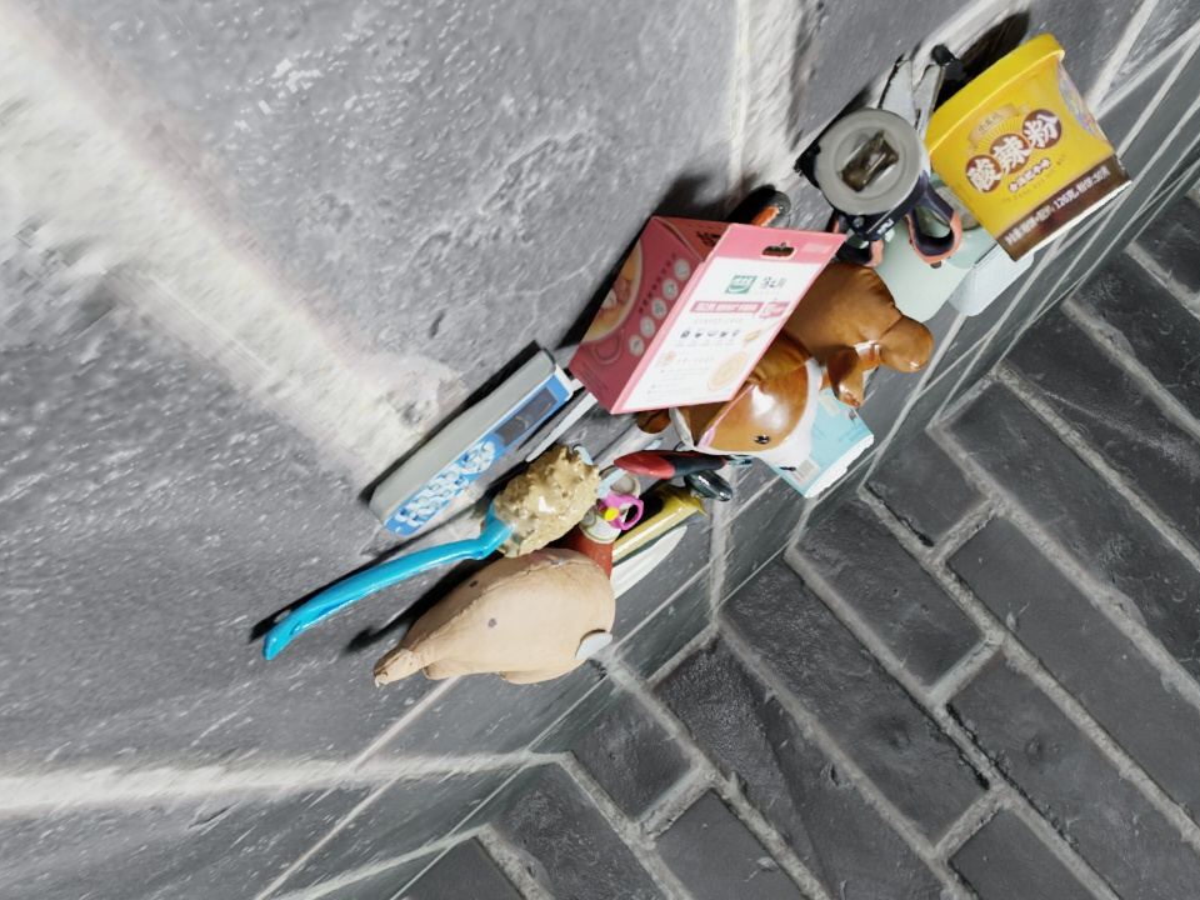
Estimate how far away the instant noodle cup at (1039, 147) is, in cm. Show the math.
Edge pixels: (975, 76), (1074, 224)
Actual span: about 12.2 cm
Span in pixels = sqrt((1074 - 975)^2 + (224 - 76)^2) = 178 px
Focal length: about 1150 px
Distance from the camera = focal length * actual span / span in pixels = 1150 * 12.2 / 178 = 78.8 cm
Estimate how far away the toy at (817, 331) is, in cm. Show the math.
Edge pixels: (651, 434), (864, 266)
Actual span: about 19.7 cm
Span in pixels = sqrt((864 - 651)^2 + (434 - 266)^2) = 271 px
Distance from the camera = focal length * actual span / span in pixels = 1150 * 19.7 / 271 = 83.6 cm
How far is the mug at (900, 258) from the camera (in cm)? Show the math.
Edge pixels: (972, 214), (896, 304)
Actual span: about 9.2 cm
Span in pixels = sqrt((972 - 896)^2 + (304 - 214)^2) = 118 px
Distance from the camera = focal length * actual span / span in pixels = 1150 * 9.2 / 118 = 89.7 cm
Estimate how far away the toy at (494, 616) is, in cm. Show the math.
Edge pixels: (375, 666), (614, 609)
Actual span: about 18.5 cm
Span in pixels = sqrt((614 - 375)^2 + (666 - 609)^2) = 246 px
Distance from the camera = focal length * actual span / span in pixels = 1150 * 18.5 / 246 = 86.5 cm
